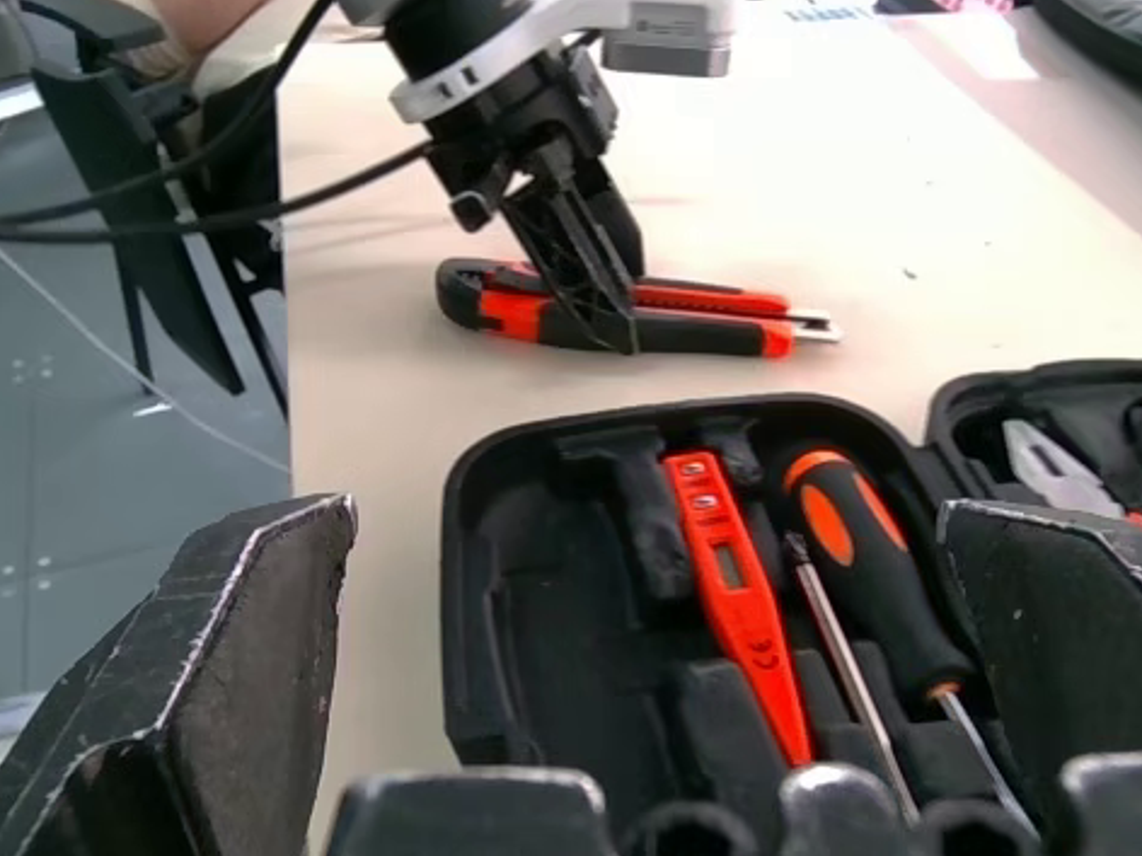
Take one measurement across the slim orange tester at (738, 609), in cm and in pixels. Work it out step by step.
True size ≈ 2.0 cm
Opposite edges: (706, 620), (775, 597)
Apparent size = √((775 − 706)² + (620 − 597)²) = 73 px
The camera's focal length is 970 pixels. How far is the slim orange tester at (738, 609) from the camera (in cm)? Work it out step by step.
Depth = focal length × true size ÷ apparent size = 970 × 2.0 ÷ 73 = 26.6 cm
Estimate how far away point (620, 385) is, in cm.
34.8
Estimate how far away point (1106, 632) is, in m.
0.07
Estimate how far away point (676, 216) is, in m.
0.44
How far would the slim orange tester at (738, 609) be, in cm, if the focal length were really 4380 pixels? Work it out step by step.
Depth = focal length × true size ÷ apparent size = 4380 × 2.0 ÷ 73 = 120.0 cm
